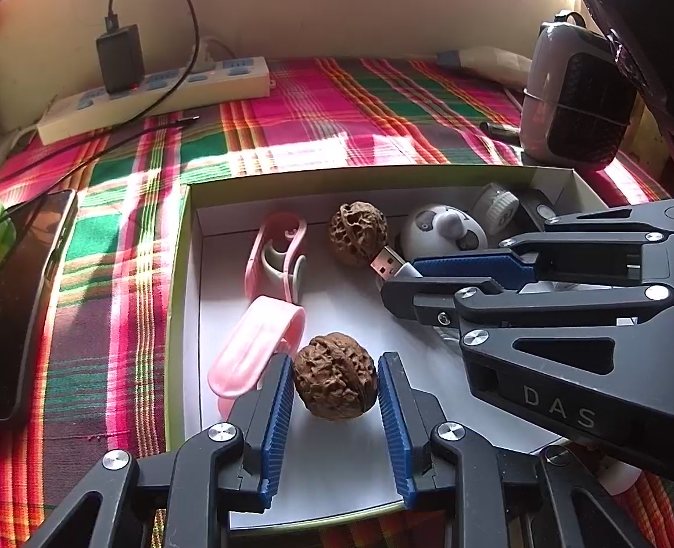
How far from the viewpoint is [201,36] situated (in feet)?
1.143

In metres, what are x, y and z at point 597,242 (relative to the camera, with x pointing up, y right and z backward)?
(0.011, 0.094, -0.104)

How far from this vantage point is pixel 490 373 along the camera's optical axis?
85 millimetres

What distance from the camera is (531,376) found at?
0.227ft

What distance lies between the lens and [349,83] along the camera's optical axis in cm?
35.7

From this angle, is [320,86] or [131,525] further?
[320,86]

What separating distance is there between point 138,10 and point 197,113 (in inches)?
7.81

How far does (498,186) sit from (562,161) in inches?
5.53

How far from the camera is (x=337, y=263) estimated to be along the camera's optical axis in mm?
174

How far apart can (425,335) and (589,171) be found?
278 mm

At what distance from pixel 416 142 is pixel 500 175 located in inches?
3.75

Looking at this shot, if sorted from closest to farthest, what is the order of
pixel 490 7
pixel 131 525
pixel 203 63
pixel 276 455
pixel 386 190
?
pixel 131 525
pixel 276 455
pixel 386 190
pixel 203 63
pixel 490 7

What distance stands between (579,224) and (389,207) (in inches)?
3.92

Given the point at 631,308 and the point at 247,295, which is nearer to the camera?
the point at 631,308

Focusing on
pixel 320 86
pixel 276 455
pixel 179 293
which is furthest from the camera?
pixel 320 86

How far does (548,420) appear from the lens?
6.8cm

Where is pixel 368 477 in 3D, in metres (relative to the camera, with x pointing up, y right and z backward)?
(-0.071, 0.011, -0.110)

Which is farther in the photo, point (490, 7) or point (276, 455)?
point (490, 7)

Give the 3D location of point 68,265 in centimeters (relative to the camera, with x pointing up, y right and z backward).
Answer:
(0.5, -15.2, -16.2)

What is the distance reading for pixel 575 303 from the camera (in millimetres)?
79

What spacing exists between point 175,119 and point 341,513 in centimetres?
32.1

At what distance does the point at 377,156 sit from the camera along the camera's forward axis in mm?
249

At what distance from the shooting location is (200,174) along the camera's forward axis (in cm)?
22.0
